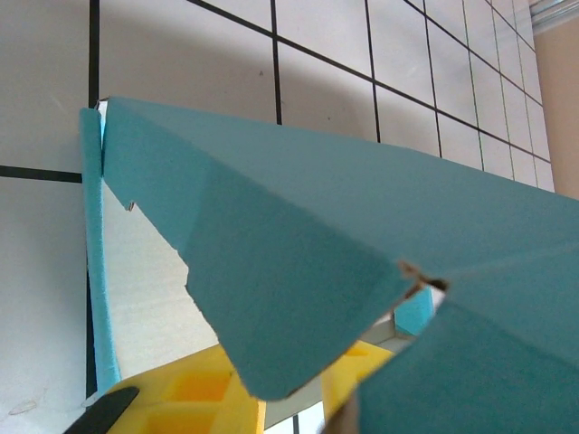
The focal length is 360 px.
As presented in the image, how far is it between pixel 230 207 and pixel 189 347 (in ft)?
0.393

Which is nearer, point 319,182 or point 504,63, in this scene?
point 319,182

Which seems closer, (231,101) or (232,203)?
(232,203)

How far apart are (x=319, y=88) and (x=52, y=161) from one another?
167 millimetres

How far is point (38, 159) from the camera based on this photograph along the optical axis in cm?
13.3

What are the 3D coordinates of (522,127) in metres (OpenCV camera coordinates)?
(0.345, -0.134, 0.521)

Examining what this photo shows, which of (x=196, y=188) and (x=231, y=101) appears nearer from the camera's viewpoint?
(x=196, y=188)

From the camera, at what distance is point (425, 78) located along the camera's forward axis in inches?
13.49

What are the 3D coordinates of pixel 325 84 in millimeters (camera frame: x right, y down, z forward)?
(26, -92, 245)

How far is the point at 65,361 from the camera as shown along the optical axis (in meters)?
0.130

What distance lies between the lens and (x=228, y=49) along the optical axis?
0.642 ft

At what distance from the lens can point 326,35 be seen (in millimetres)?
252

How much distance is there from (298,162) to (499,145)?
0.463 m

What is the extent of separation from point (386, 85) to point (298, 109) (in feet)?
0.364

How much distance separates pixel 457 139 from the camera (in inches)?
14.62

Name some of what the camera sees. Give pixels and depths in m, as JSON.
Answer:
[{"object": "box", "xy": [272, 299], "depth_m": 0.053}]

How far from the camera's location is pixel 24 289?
0.125 meters

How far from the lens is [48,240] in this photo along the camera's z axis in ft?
0.432
